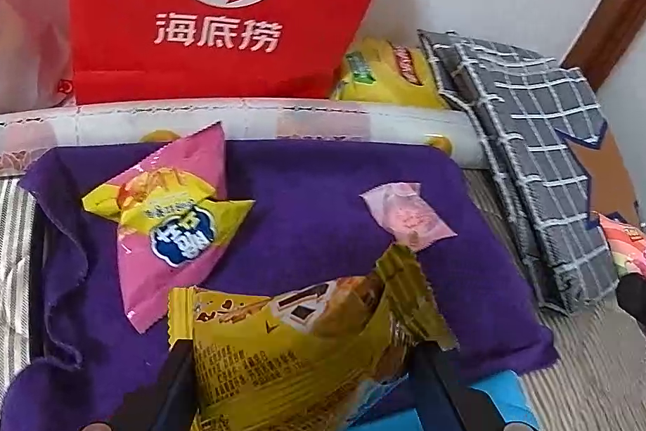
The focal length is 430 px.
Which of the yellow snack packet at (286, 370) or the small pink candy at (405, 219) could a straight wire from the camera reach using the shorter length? The yellow snack packet
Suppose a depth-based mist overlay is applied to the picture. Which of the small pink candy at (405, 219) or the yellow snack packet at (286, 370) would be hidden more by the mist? The small pink candy
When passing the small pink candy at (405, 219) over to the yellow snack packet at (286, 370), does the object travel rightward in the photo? No
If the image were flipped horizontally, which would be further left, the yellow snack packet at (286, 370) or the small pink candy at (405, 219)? The small pink candy
